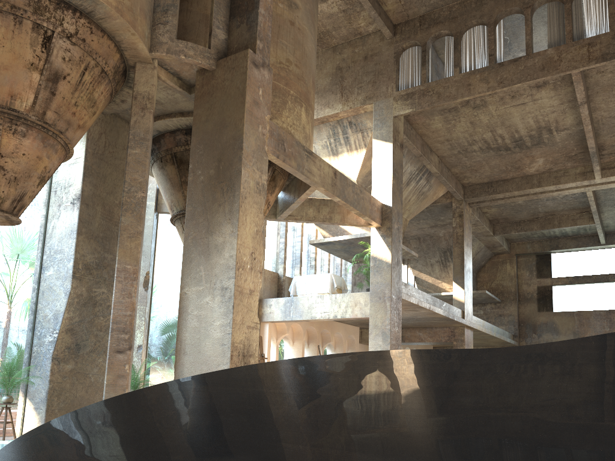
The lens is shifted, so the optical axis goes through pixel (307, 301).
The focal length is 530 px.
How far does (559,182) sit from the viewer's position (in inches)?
740

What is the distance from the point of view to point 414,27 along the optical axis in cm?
1450

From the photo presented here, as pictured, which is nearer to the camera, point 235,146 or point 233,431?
point 233,431

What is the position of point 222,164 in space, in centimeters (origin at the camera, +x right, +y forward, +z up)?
(-128, 796, 207)

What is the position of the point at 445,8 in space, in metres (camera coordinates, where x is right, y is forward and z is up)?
(3.69, 14.07, 7.83)

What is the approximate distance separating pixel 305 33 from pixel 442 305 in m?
9.98

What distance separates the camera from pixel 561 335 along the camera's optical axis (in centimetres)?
2663

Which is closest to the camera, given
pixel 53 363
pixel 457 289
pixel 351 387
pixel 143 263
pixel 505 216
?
pixel 351 387

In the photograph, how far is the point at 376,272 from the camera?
13967 mm

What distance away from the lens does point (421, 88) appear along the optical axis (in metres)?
14.1

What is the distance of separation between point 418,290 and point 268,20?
31.2 ft

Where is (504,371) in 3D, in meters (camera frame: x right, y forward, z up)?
(0.34, 0.91, -0.12)

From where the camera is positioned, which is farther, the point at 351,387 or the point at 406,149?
the point at 406,149

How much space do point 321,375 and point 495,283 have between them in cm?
2922

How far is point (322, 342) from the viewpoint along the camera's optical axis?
19.6 meters

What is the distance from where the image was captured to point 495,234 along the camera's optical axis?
25.1m

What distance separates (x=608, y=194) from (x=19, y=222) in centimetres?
2106

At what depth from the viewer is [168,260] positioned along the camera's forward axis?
55.6m

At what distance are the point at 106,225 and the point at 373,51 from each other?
9.62 metres

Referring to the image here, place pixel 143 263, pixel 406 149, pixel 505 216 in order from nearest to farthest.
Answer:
pixel 143 263 → pixel 406 149 → pixel 505 216

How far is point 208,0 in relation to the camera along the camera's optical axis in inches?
405

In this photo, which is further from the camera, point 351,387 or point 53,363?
point 53,363

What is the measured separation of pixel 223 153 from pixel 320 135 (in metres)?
9.04
